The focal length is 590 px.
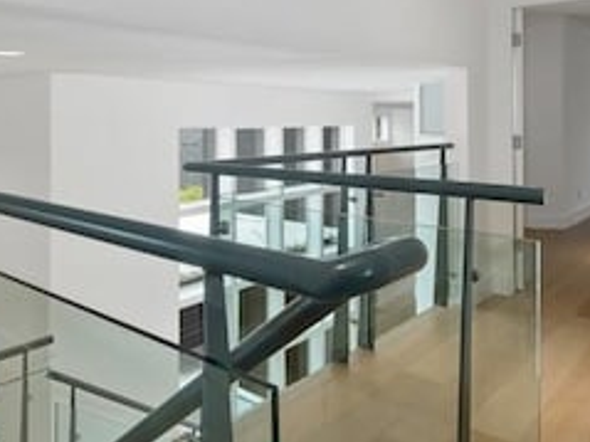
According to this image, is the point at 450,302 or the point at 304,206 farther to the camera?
the point at 304,206

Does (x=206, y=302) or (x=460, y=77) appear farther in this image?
(x=460, y=77)

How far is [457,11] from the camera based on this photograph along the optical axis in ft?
14.2

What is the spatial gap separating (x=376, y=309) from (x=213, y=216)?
0.76 metres

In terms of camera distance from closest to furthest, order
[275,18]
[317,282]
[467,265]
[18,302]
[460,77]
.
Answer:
1. [317,282]
2. [18,302]
3. [467,265]
4. [275,18]
5. [460,77]

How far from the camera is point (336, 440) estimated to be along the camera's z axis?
2.20 m

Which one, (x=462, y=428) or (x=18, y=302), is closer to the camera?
(x=18, y=302)

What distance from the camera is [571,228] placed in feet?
24.6

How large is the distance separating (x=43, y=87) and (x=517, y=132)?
3.59 metres

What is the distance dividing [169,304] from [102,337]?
13.6 ft

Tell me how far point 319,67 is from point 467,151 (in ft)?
4.92

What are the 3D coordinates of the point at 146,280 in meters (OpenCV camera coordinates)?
(-1.27, 0.47, 4.86)

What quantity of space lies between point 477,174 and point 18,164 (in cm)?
351

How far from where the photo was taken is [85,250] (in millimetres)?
4326

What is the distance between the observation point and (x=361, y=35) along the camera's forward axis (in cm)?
324

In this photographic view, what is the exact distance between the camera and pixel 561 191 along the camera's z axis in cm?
757

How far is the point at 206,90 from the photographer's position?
5295mm

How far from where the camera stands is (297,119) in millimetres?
6359

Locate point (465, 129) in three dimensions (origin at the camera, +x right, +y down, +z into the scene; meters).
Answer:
(1.20, -0.73, 4.75)

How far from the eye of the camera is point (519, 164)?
4.87 metres

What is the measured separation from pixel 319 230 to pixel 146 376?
1811 millimetres

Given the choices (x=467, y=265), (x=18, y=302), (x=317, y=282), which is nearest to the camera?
(x=317, y=282)

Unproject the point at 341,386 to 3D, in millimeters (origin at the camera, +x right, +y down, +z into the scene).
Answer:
(125, 565, 2325)
